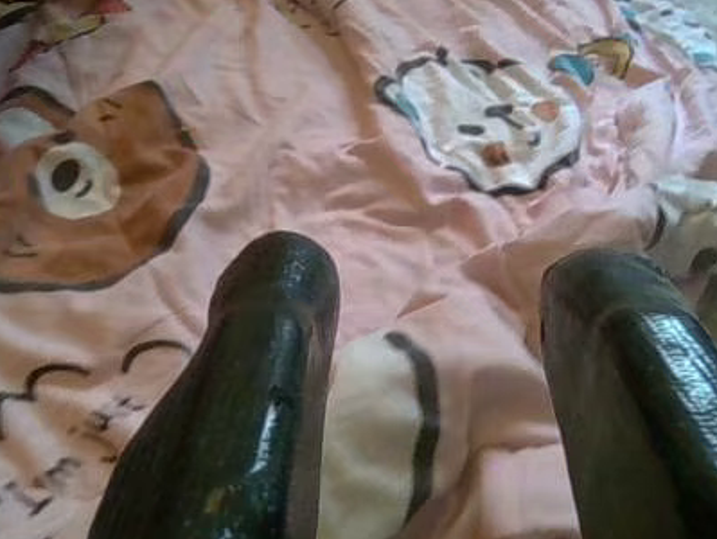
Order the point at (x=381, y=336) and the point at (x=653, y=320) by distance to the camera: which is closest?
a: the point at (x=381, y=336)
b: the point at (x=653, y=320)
b
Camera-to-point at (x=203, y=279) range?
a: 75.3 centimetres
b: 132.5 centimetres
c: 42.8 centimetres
c
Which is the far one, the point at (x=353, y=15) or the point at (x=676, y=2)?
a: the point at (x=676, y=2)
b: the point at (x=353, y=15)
a
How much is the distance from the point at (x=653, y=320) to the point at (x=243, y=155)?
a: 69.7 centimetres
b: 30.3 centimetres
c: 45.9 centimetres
c
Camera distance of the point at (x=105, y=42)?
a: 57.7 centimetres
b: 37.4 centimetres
a
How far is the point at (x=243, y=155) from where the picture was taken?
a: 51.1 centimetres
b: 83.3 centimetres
a
